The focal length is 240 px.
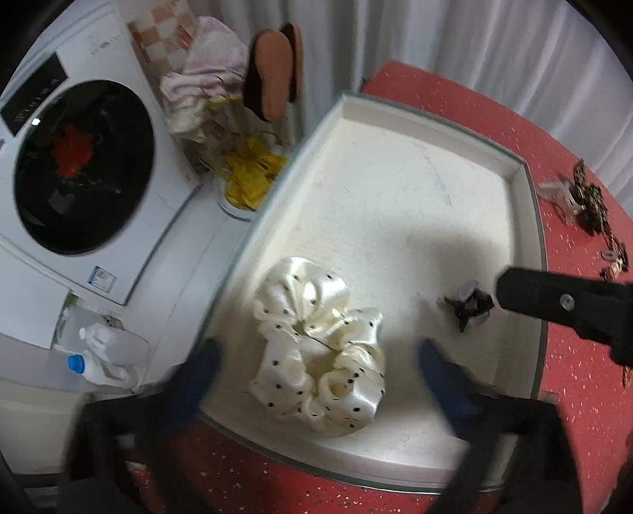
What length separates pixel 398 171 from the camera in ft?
0.634

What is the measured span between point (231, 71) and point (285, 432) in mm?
685

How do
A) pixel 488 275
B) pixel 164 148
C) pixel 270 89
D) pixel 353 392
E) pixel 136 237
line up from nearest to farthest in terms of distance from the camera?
pixel 353 392 → pixel 488 275 → pixel 270 89 → pixel 164 148 → pixel 136 237

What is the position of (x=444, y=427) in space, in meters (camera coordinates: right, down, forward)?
(0.081, 0.102, 0.120)

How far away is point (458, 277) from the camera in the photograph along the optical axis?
0.156 metres

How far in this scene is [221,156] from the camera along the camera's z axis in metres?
0.878

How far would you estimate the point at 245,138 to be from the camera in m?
0.856

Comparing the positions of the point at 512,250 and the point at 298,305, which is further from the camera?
the point at 512,250

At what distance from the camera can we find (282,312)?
0.125m

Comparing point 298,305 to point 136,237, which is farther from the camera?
point 136,237

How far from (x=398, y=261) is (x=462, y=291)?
4.9 centimetres

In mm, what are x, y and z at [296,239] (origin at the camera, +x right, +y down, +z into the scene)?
(-16, -22, 171)

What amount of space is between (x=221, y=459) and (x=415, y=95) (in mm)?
452

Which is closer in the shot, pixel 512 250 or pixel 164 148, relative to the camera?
pixel 512 250

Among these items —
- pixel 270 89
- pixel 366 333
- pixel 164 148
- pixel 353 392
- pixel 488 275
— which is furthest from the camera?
pixel 164 148

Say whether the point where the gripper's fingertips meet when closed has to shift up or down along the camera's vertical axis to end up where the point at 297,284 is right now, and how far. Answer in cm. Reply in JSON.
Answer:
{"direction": "up", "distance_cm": 2.8}

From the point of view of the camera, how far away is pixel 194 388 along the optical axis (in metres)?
0.078

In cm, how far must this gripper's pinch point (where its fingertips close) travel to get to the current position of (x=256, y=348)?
4.3

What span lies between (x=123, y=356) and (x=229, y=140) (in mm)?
887

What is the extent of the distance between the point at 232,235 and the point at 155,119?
506mm

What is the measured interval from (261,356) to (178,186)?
0.891m

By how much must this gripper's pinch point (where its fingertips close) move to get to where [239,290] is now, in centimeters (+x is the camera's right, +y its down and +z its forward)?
(-4.8, -2.3, 1.2)

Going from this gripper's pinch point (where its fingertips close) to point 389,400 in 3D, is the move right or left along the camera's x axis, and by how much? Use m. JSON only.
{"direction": "right", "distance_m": 0.043}

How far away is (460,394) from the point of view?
0.067m

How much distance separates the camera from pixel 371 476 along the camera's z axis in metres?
0.095

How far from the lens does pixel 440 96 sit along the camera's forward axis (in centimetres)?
26.7

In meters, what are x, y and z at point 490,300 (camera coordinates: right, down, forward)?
(0.104, 0.018, 0.122)
